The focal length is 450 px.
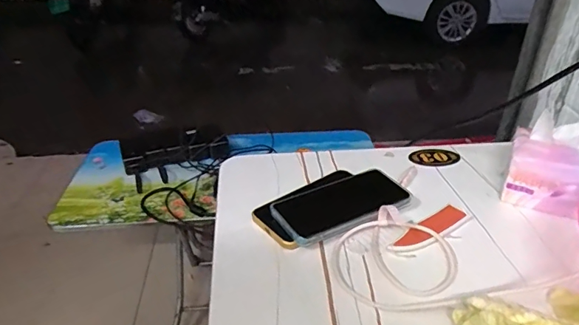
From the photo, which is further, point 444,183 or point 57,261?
point 57,261

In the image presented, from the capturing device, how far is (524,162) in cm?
55.8

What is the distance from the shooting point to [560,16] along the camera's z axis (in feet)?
2.358

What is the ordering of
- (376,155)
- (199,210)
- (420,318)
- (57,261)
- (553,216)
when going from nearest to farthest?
(420,318), (553,216), (376,155), (199,210), (57,261)

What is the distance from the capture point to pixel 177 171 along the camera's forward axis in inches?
45.20

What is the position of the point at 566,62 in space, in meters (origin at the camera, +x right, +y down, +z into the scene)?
(0.462, -0.167, 0.752)

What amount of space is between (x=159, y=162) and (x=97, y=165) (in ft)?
0.572

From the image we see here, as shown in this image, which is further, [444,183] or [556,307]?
[444,183]

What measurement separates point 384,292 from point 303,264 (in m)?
0.089

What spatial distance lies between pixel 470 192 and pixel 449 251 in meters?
0.126

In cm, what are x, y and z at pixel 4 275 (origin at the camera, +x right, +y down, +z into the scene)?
(-98.1, 38.8, 155.3)

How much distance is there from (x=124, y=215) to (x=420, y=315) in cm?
77.0

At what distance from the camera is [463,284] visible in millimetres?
466

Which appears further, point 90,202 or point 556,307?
point 90,202

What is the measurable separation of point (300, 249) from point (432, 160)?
279 millimetres

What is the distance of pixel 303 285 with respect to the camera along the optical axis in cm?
46.2

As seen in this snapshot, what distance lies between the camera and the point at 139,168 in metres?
1.152

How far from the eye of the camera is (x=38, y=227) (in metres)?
1.648

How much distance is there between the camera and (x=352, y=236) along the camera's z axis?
1.706ft

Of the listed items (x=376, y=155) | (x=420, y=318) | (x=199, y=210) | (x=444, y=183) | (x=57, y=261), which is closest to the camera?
(x=420, y=318)

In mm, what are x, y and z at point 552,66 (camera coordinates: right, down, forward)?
(441, -160, 755)

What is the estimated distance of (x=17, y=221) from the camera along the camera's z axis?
1667mm

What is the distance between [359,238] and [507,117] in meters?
0.476
